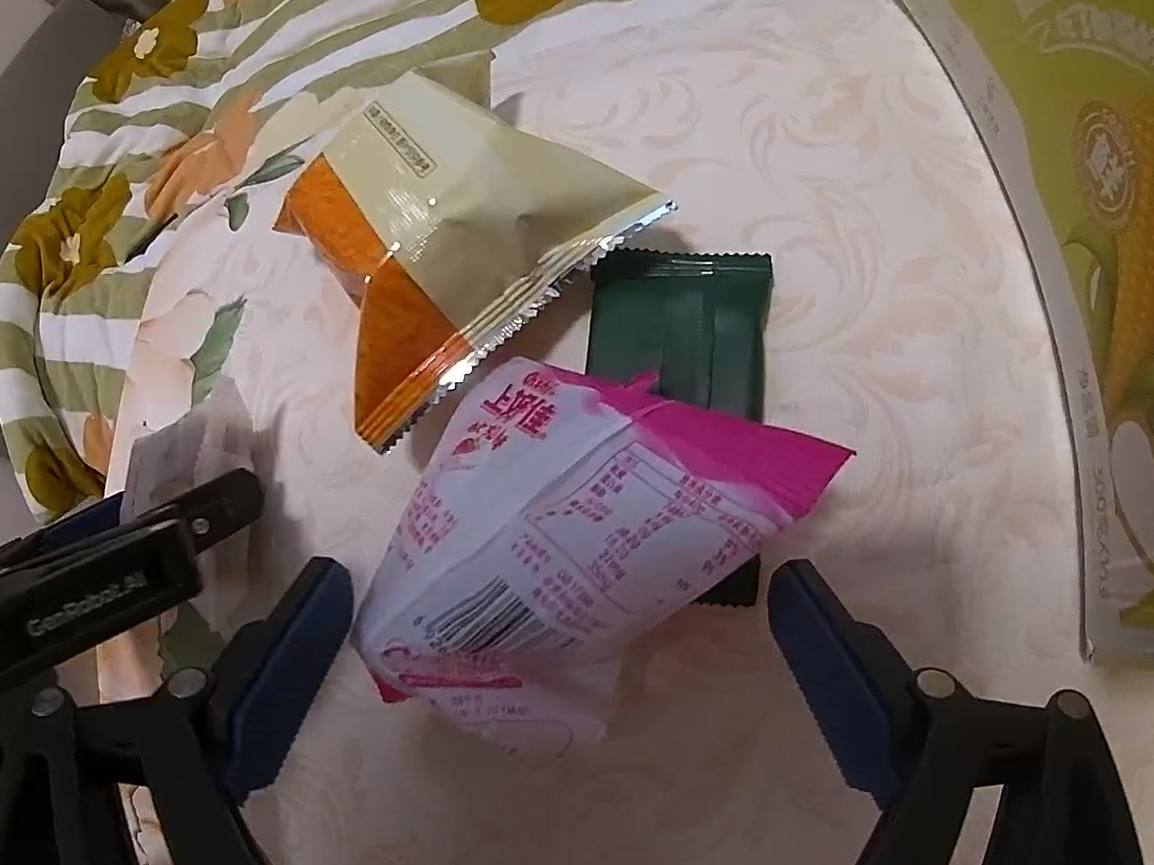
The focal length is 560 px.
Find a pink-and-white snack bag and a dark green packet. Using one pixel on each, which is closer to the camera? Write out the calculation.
Pink-and-white snack bag: pixel (572, 509), depth ≈ 10.3 cm
Dark green packet: pixel (678, 317), depth ≈ 15.0 cm
Comparison: 10.3 < 15.0
Closer: pink-and-white snack bag
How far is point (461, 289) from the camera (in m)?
0.14
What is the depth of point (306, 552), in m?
0.17
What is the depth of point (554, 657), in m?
0.10
